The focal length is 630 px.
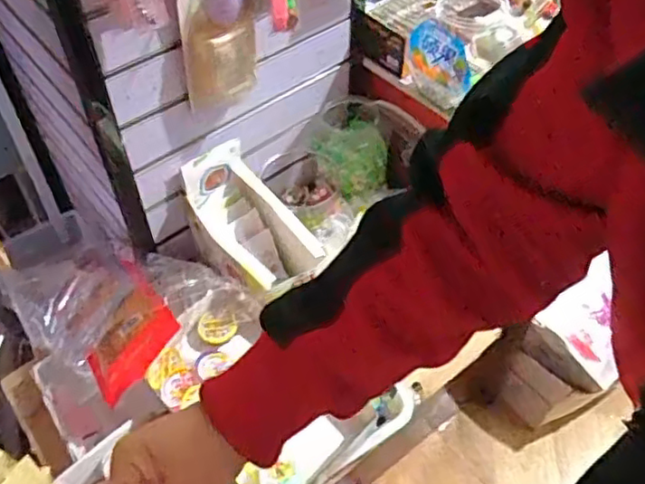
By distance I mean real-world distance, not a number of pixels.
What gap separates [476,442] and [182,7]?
0.94 m

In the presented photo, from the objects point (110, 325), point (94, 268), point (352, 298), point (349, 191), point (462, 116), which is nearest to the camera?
point (462, 116)

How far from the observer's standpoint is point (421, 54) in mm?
924

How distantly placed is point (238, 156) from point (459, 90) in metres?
0.35

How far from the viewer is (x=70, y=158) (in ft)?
3.57

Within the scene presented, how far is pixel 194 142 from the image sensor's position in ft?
3.03

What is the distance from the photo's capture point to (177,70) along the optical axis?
0.81 m

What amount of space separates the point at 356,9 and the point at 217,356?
0.58 metres

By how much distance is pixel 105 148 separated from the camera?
94.9 cm

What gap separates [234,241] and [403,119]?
1.155ft

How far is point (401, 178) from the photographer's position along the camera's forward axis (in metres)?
1.14

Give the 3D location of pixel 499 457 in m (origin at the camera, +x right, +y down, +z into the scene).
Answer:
(0.325, 0.393, 1.243)

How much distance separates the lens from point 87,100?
2.808 feet

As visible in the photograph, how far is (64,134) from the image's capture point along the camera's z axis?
1.03 metres

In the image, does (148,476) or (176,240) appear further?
(176,240)

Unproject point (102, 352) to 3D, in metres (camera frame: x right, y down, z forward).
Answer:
(-0.291, 0.145, 0.839)

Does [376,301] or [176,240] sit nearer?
[376,301]

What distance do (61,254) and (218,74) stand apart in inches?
20.19

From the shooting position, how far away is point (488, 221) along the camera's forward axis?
1.157 ft

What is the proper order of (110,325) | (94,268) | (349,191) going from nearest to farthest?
(110,325), (94,268), (349,191)

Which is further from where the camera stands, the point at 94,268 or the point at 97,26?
the point at 94,268

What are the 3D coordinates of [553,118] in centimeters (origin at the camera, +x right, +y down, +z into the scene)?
(10.9, -5.9, 30.4)

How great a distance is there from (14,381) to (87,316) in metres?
0.18
